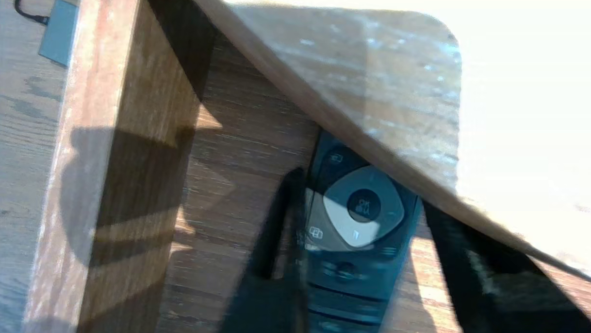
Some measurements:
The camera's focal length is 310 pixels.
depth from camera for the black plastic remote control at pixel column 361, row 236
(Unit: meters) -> 0.110 meters
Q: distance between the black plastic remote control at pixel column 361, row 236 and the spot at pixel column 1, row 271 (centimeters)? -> 82.6 centimeters
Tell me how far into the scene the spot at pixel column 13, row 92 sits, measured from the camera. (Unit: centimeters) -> 60.0 centimeters
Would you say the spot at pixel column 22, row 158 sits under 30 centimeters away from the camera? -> Nope
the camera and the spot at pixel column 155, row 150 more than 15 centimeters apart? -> Nope
